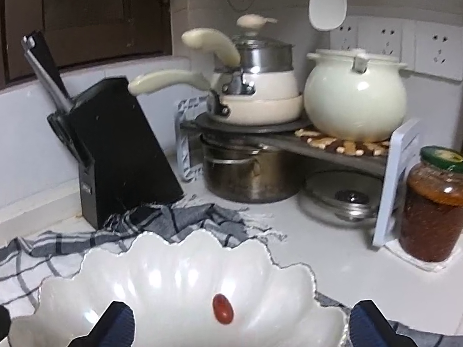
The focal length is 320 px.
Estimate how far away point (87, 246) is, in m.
0.427
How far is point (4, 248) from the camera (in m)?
0.406
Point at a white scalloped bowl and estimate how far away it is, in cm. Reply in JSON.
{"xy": [288, 290], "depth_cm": 28.8}
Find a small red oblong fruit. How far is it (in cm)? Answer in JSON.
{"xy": [223, 309], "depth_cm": 30.4}
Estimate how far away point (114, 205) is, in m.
0.467
